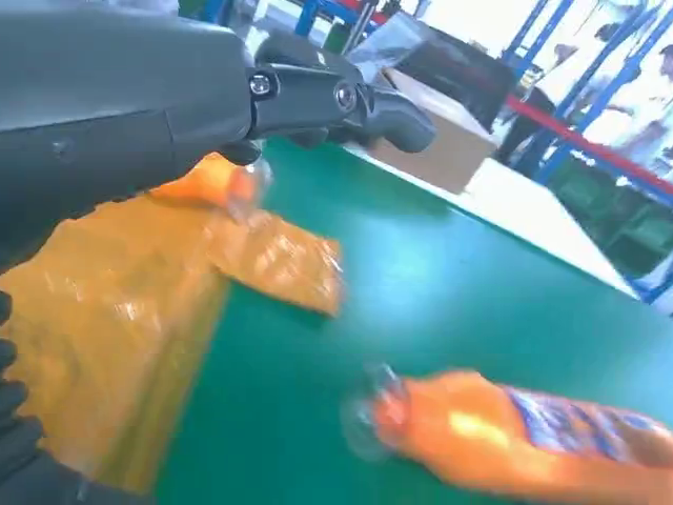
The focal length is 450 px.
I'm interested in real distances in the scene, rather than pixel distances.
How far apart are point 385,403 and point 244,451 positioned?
97 mm

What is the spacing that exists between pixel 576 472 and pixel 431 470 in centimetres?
9.5

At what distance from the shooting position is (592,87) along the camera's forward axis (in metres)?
2.333

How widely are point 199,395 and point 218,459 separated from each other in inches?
1.73

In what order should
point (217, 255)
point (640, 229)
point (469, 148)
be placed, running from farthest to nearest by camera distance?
point (640, 229), point (469, 148), point (217, 255)

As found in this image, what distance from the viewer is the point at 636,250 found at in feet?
6.240

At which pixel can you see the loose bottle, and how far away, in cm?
(549, 436), 30.0 cm

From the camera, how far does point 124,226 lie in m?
0.374

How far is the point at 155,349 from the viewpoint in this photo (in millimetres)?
296

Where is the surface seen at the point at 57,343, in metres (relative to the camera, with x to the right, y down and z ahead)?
(-0.168, 0.055, 0.265)

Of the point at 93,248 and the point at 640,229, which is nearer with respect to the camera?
the point at 93,248

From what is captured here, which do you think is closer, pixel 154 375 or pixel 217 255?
pixel 154 375

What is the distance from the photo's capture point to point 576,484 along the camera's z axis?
294mm

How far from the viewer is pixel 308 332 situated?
0.384 meters

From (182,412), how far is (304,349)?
0.116m

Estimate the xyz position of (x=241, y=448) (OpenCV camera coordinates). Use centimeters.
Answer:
(-5.8, 12.0, 27.2)

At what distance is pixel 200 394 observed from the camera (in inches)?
11.34

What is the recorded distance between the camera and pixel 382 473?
0.306 m
